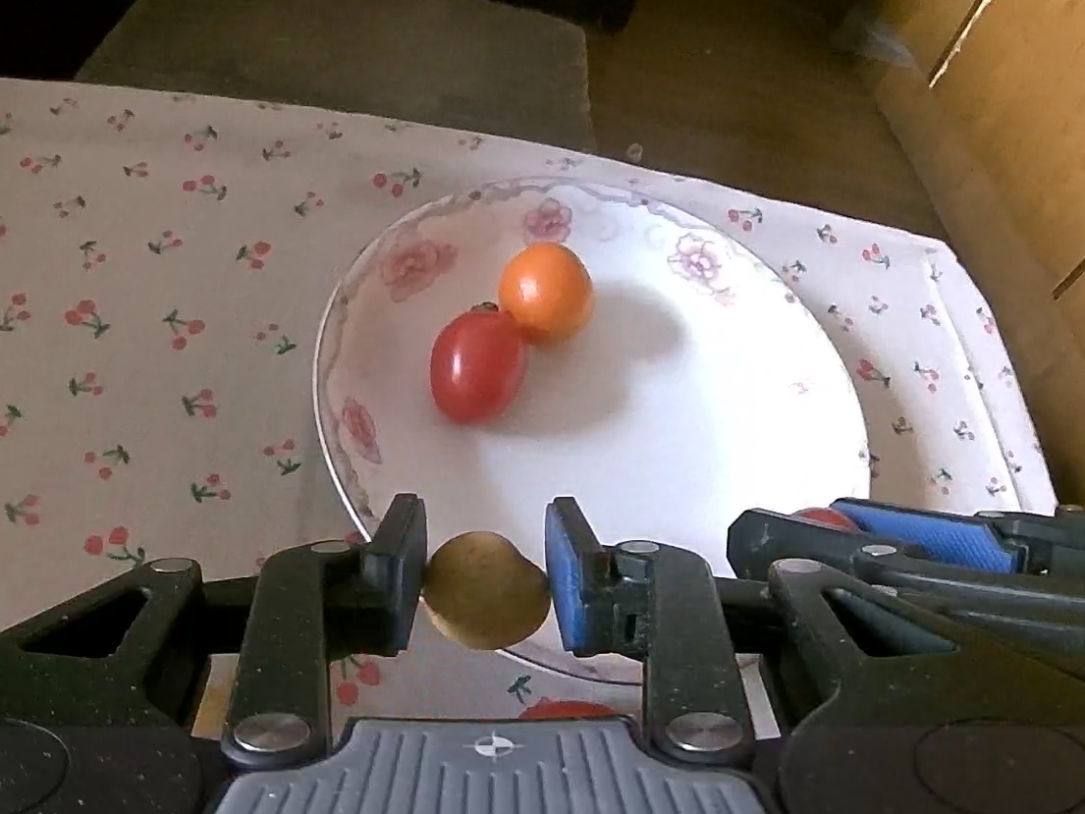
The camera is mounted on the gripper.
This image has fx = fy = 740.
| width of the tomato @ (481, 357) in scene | 3.0 centimeters |
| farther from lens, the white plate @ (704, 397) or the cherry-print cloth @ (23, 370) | the white plate |
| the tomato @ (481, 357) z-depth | 22.6 centimeters |
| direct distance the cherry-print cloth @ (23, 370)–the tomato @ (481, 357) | 15.9 centimeters |
